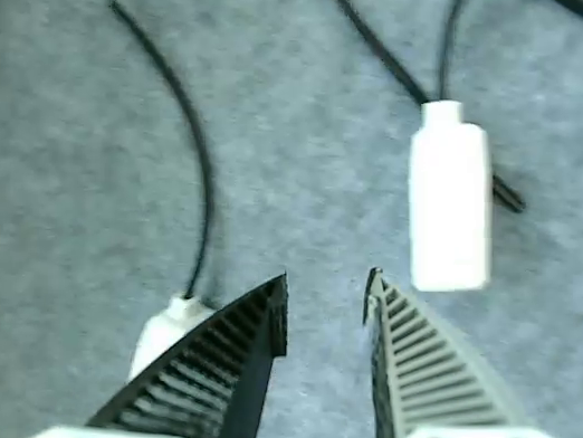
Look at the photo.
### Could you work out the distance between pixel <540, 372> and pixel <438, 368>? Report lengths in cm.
They're about 11.3 cm apart.

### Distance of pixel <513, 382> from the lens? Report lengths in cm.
About 18.7 cm.

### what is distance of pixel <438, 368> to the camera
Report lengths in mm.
Around 94 mm.

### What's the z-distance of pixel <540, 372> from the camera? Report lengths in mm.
Approximately 183 mm.

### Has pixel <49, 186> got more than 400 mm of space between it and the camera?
no

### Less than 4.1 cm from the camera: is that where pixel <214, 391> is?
no

